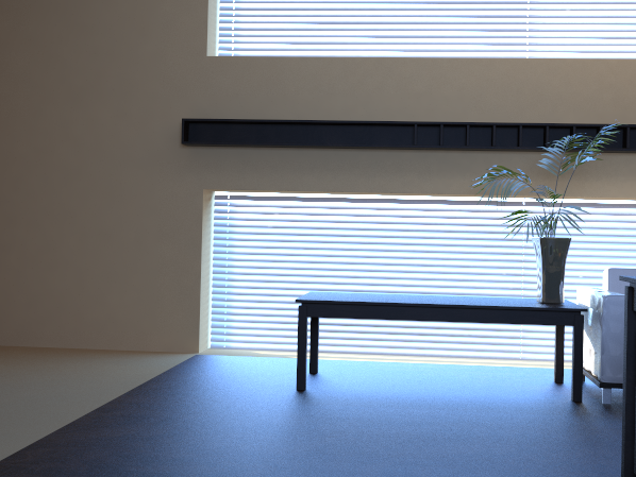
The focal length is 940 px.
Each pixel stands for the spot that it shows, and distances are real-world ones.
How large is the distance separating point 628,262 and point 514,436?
11.6 feet

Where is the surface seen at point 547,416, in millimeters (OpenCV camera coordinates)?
(1345, 1048, 5549)

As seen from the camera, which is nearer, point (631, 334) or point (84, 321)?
point (631, 334)

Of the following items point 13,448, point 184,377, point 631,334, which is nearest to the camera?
point 631,334

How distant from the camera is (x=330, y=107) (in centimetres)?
792

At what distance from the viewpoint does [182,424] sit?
5.09 meters

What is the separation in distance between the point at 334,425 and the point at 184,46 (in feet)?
13.5

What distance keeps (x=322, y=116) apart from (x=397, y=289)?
164 cm

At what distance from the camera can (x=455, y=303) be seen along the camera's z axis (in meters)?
6.27

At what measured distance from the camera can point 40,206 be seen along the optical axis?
818cm

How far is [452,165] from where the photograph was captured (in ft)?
25.7

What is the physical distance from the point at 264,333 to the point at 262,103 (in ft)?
6.61

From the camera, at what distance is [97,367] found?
7101 millimetres

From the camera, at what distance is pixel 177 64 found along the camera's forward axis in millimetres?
8055

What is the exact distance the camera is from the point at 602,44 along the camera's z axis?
8.03 meters

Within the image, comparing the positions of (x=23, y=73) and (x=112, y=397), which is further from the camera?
(x=23, y=73)

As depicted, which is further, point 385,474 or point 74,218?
point 74,218

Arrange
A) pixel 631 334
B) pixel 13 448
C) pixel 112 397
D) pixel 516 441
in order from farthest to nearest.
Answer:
pixel 112 397
pixel 516 441
pixel 13 448
pixel 631 334

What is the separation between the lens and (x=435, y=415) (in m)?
5.50

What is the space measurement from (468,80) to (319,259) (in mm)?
2010

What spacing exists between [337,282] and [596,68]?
282cm

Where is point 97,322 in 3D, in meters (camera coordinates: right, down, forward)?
(-1.90, 0.72, 8.13)

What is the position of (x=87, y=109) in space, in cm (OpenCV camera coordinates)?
(-199, -111, 814)
